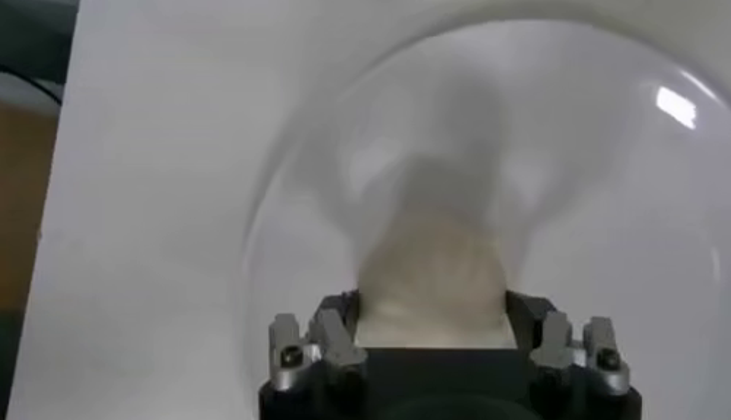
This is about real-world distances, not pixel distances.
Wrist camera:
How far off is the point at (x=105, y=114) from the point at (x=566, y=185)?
26.2 centimeters
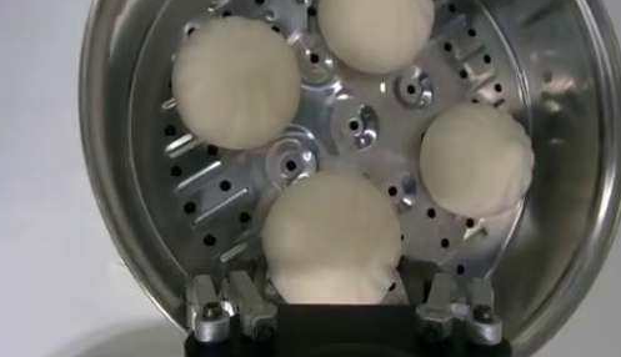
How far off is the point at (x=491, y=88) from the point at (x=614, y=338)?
38.2 centimeters
